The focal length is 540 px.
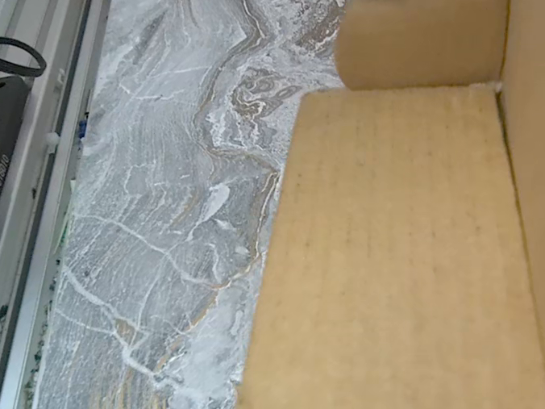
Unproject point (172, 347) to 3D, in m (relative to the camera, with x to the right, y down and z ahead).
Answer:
(-0.047, 0.069, 0.290)

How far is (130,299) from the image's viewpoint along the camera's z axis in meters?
0.32

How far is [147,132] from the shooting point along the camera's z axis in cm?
40.4

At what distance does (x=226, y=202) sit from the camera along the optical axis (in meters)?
0.35

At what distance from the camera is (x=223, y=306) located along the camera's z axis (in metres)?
0.30

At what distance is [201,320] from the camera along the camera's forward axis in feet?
0.97

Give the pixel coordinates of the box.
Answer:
(411,405)

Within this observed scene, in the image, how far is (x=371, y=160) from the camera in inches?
4.38

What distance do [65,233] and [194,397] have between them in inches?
5.61

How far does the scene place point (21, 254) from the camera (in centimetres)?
38.4

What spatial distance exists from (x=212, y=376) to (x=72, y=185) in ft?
0.68

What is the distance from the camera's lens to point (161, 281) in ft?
1.05

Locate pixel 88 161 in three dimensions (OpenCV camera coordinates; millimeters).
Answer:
(-114, -24, 398)
